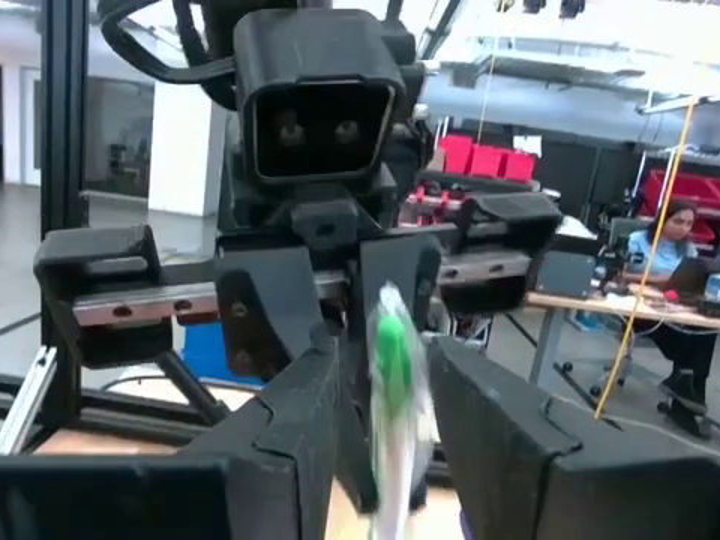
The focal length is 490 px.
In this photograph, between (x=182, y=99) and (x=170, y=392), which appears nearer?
(x=170, y=392)

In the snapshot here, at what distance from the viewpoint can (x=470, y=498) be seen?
8.3 cm

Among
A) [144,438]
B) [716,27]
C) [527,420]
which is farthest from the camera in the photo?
[716,27]

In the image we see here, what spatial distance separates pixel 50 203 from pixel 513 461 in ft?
1.898

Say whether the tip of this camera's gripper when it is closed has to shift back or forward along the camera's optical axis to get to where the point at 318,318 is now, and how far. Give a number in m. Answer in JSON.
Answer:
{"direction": "forward", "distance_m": 0.045}

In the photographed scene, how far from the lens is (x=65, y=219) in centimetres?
51.5

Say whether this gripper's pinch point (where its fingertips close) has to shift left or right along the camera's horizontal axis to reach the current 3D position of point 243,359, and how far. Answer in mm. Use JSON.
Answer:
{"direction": "left", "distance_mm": 46}

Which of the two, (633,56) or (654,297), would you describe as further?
(633,56)

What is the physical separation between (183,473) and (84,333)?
0.157 m

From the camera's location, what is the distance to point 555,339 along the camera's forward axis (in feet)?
8.272

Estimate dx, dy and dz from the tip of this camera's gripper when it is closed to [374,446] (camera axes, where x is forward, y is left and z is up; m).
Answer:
(0.019, 0.001, -0.028)

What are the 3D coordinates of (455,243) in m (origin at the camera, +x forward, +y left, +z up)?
(0.202, -0.039, 0.011)

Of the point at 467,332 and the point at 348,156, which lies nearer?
the point at 348,156

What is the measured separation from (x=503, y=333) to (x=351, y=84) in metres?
3.647

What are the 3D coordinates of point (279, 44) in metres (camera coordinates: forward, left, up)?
(0.144, 0.024, 0.068)

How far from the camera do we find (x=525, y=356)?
10.709 ft

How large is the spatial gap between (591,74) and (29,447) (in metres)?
5.048

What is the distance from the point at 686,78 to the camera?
432.0 cm

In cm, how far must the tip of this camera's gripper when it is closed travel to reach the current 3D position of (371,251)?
6.2

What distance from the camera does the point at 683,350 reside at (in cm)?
264.8

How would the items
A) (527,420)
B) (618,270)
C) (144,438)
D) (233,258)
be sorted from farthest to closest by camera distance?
(618,270) → (144,438) → (233,258) → (527,420)

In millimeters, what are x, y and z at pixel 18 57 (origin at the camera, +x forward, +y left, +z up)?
(4491, 3317, 2063)

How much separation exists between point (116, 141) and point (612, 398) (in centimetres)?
472.1

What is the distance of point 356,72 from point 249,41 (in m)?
0.036

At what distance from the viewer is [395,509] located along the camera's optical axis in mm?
126

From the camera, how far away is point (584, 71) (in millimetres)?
4454

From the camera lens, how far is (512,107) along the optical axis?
14.931ft
